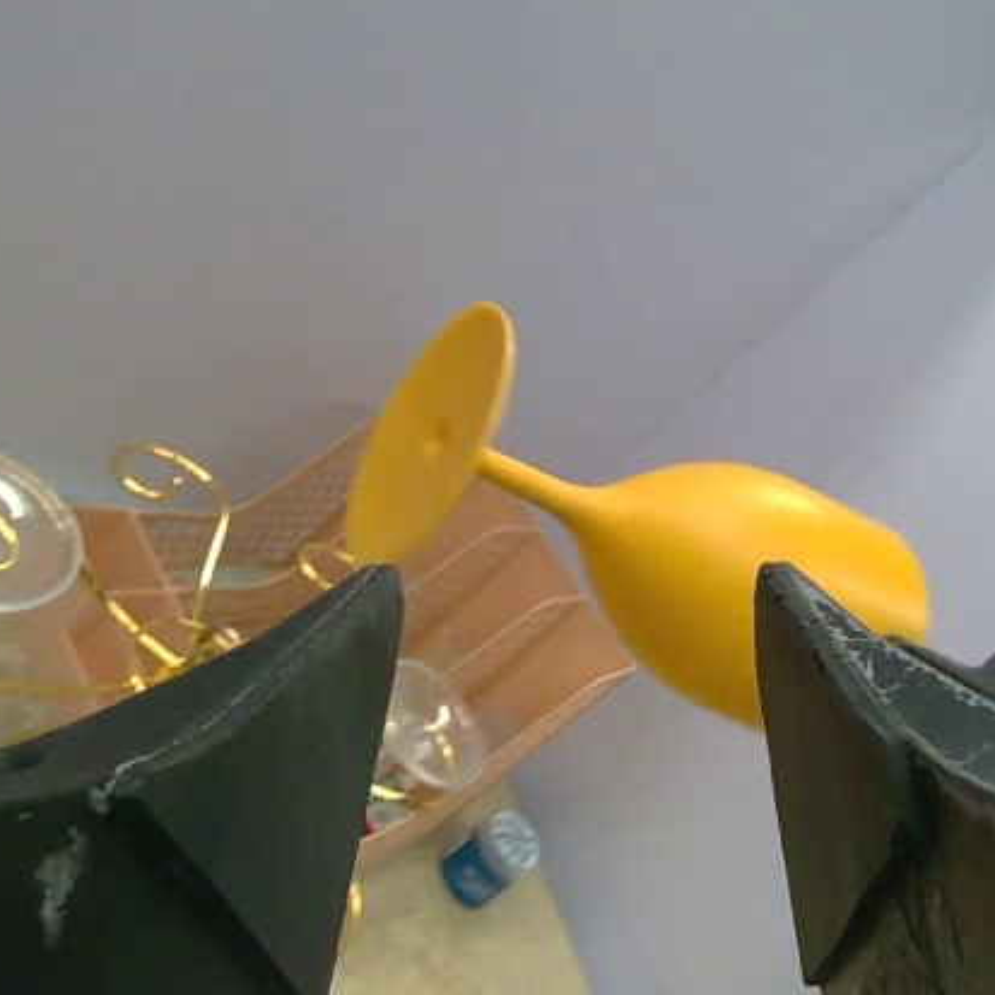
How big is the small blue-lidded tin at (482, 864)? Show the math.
Actual size ≈ 9.1 cm
Opposite edges: (452, 889), (531, 826)
Size in pixels = √((531 − 452)² + (889 − 826)²) = 101 px
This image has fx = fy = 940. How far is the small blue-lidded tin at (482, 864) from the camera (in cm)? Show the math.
Depth = focal length × actual size / size in pixels = 940 × 9.1 / 101 = 84.7 cm
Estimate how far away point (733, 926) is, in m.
0.91
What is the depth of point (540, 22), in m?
0.75
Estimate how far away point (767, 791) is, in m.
0.94
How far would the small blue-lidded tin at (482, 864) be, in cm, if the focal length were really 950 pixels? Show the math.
Depth = focal length × actual size / size in pixels = 950 × 9.1 / 101 = 85.6 cm
